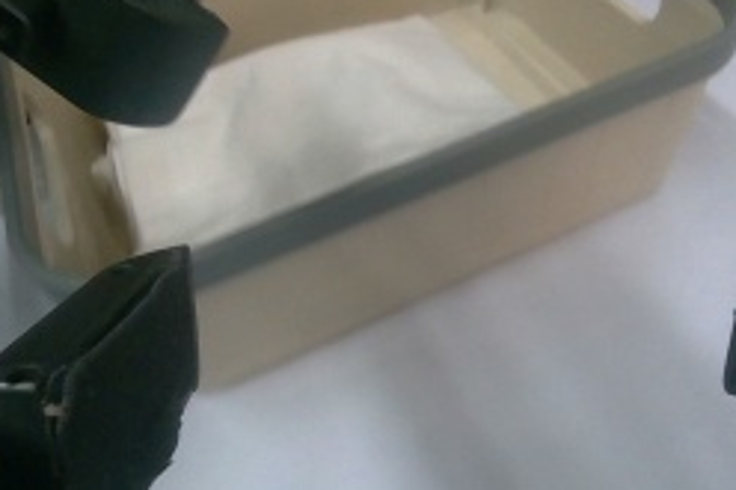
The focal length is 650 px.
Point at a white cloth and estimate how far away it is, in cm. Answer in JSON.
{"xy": [339, 105], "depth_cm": 28.6}
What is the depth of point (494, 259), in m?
0.27
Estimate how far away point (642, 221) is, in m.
0.28
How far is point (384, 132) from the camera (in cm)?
26.8
